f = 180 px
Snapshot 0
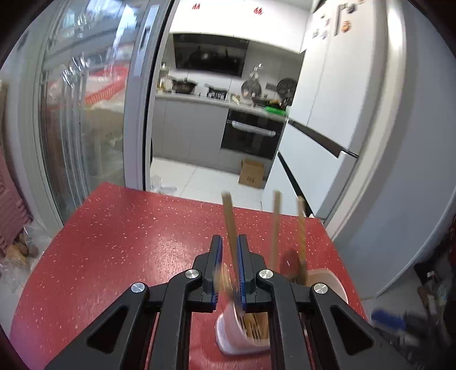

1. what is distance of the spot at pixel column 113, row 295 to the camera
21.9cm
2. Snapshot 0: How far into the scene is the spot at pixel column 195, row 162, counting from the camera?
201.6cm
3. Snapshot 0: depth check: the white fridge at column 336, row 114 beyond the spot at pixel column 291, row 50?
No
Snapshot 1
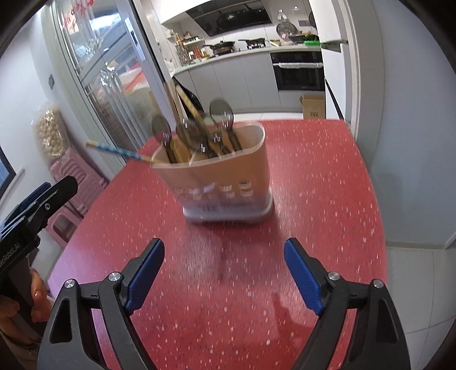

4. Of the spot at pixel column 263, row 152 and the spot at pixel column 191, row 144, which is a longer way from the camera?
The spot at pixel column 191, row 144
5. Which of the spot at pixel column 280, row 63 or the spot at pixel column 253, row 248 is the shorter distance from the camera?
The spot at pixel column 253, row 248
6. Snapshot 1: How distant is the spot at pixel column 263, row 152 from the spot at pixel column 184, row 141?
11.0cm
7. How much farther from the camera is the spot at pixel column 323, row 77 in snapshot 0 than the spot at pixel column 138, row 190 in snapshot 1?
22.5cm
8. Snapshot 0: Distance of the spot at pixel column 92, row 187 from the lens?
58.3cm
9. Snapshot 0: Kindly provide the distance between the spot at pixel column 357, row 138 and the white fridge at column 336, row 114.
17.1cm
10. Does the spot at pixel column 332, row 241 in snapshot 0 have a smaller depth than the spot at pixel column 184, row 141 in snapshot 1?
No
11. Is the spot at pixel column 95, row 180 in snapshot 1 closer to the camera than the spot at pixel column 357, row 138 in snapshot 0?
No
